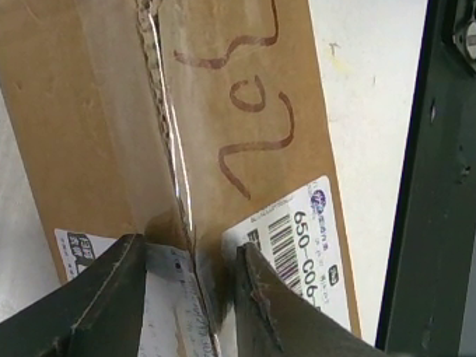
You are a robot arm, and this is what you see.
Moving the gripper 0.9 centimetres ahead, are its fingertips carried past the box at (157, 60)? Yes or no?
no

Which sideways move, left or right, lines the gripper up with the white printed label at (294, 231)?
right

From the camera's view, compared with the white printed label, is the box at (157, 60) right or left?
left

